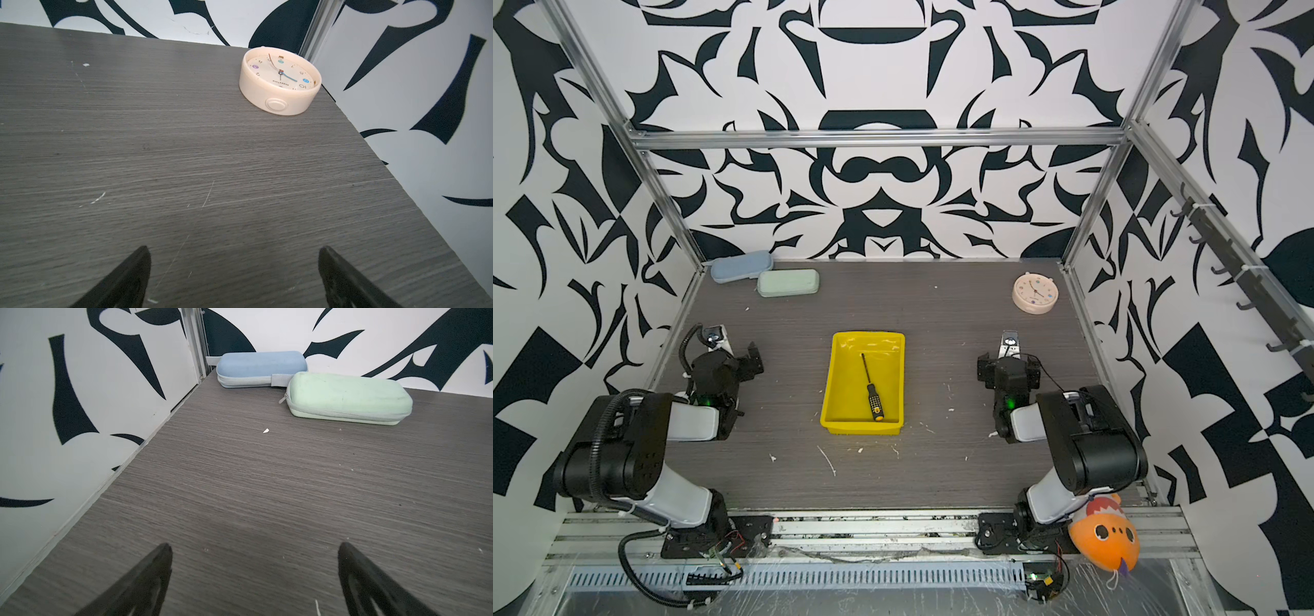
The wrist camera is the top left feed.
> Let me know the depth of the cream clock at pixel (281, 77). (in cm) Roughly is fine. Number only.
26
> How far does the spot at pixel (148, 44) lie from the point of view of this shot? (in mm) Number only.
323
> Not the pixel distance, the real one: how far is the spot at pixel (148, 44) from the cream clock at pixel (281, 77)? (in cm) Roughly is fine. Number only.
26
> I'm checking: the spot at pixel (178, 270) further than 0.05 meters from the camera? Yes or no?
Yes
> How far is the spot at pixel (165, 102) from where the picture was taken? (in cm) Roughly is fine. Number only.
23
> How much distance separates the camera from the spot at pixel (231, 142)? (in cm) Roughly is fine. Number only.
21
